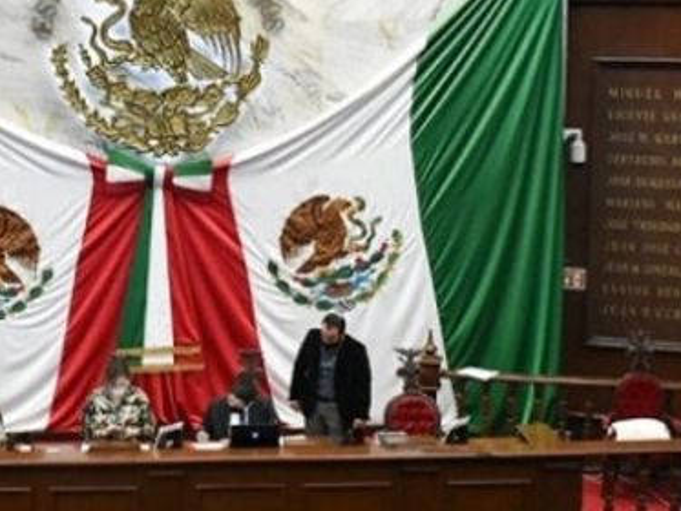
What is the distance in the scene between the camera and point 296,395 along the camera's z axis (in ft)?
30.6

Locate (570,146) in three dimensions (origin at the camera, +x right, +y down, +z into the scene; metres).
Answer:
(1.50, -0.71, 10.44)

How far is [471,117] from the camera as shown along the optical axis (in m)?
10.3

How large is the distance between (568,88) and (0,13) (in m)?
3.77

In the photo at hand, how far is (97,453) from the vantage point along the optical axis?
7.97 m

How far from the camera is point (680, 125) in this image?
10.4 m

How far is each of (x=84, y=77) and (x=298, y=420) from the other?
2646 mm

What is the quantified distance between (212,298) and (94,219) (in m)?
0.94

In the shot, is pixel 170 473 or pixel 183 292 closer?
pixel 170 473

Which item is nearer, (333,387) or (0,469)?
(0,469)

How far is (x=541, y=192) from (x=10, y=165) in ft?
11.4

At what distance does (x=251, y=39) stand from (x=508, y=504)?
371 centimetres

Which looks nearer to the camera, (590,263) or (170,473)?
(170,473)

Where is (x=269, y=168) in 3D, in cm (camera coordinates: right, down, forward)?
(-47, -57, 1027)

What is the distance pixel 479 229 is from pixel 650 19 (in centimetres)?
174

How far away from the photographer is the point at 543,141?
10.3 m

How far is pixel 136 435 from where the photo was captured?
895 centimetres

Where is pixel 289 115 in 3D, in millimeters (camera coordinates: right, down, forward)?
(-339, -920, 10261)

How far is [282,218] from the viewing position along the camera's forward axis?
10318 millimetres

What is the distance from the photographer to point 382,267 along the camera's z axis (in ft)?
34.1

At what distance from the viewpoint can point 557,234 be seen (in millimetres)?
10370
